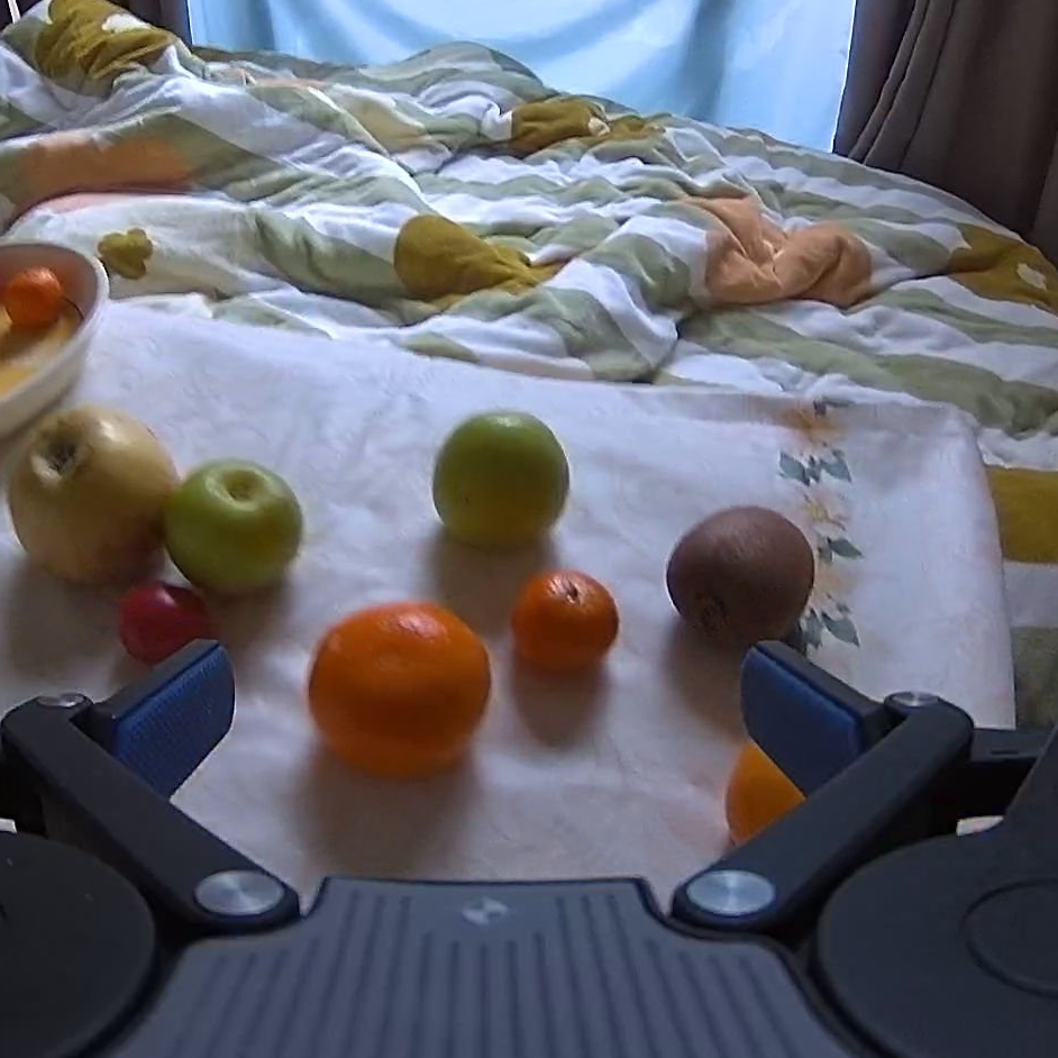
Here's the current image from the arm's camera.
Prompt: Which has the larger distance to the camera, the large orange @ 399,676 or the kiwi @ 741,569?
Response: kiwi

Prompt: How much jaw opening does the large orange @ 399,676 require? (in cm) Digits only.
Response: 5

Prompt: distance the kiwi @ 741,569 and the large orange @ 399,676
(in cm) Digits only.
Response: 12

